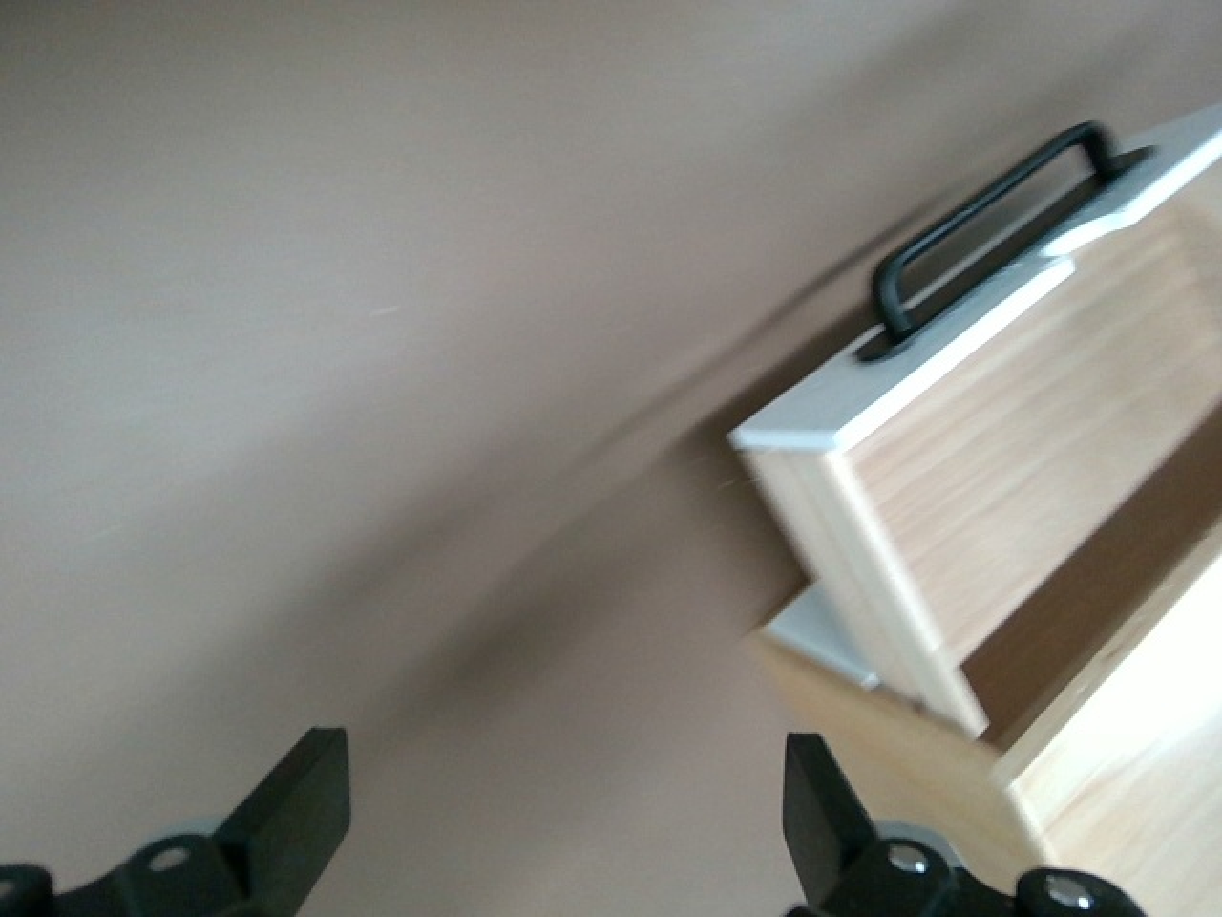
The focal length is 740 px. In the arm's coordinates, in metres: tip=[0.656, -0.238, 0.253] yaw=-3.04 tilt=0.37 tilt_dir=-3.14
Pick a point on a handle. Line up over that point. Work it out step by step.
Handle: pixel (1089, 134)
Going straight down, the gripper lands at: (426, 531)
Gap right in the picture ≈ 0.363 m
Gap up in the picture ≈ 0.210 m
Picture right, in the arm's axes = (cos(yaw), sin(yaw)) = (cos(-3.04), sin(-3.04)) = (-0.995, -0.101)
Picture up, in the arm's axes = (-sin(yaw), cos(yaw)) = (0.101, -0.995)
Move = gap right × picture right + gap up × picture up = 0.363 × (-0.995, -0.101) + 0.210 × (0.101, -0.995) = (-0.340, -0.246) m
Target = tip + move = (0.656, -0.238) + (-0.340, -0.246) = (0.316, -0.484) m
Distance to move = √((-0.340)² + (-0.246)²) = 0.420 m
Lined up before moving (within 0.02 m)? 0.420 ≥ 0.02, so no
